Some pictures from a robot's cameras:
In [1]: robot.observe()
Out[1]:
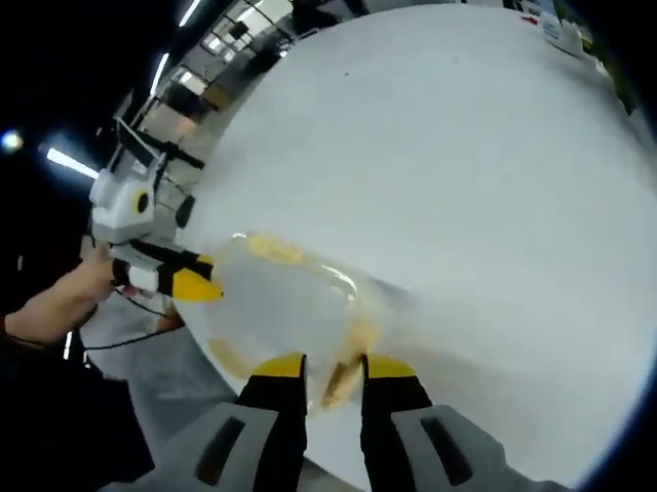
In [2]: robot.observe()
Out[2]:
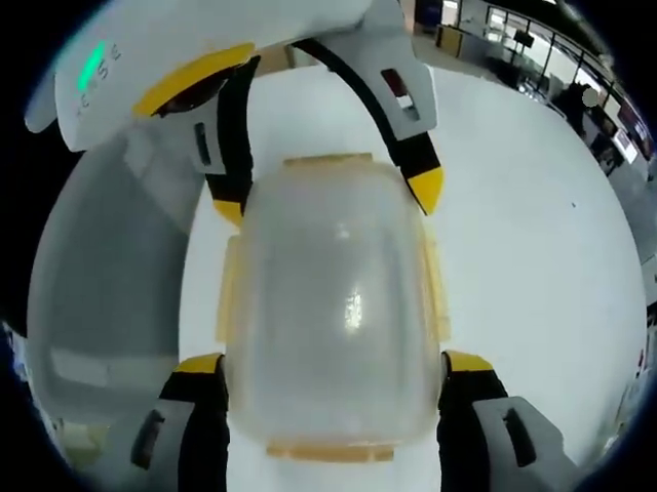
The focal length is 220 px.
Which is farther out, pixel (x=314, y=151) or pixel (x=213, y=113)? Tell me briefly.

Pixel (x=314, y=151), it's more distant.

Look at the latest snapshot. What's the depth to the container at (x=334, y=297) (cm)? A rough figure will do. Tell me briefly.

Its depth is about 9 centimeters.

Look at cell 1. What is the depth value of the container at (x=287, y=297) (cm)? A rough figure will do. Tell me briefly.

That's 25 centimeters.

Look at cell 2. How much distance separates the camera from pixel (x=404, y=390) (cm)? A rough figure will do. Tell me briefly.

Pixel (x=404, y=390) sits about 7 centimeters away.

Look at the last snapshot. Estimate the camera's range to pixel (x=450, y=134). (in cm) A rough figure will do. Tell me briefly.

Estimated at 25 centimeters.

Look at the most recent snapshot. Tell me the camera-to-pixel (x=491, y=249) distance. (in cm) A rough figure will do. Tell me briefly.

18 centimeters.

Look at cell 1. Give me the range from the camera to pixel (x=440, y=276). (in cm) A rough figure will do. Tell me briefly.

It's roughly 17 centimeters from the lens.

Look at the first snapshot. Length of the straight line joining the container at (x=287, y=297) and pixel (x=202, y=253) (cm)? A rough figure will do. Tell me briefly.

It's about 28 centimeters.

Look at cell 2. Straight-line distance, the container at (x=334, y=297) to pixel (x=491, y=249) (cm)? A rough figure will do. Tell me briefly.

Looks like 19 centimeters.

